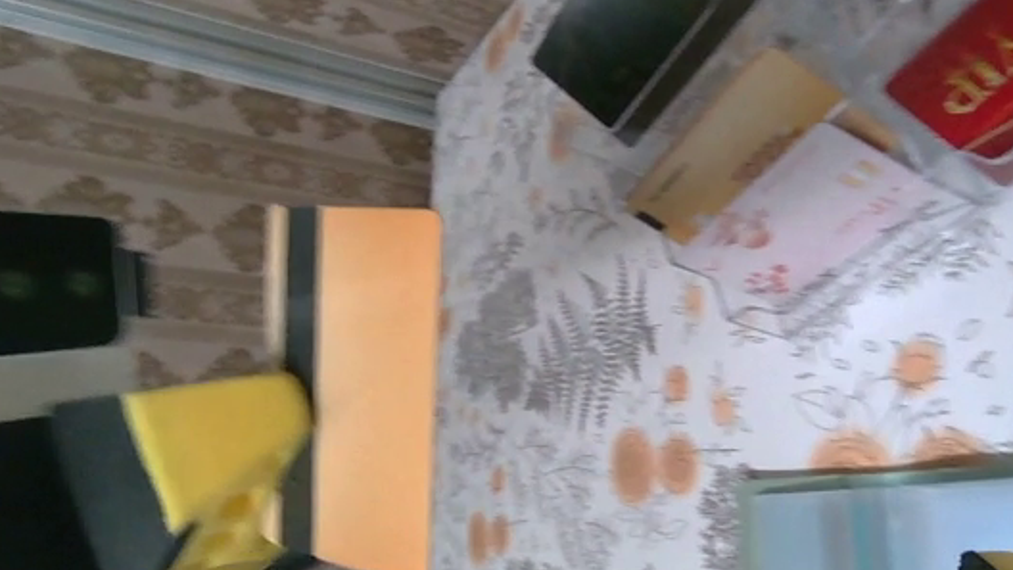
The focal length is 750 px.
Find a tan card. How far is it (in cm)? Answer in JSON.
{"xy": [733, 133], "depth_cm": 25.8}
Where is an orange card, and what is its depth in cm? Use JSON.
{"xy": [359, 394], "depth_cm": 17.3}
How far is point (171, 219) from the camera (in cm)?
68.4
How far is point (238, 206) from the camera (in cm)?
71.8
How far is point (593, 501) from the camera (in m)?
0.429
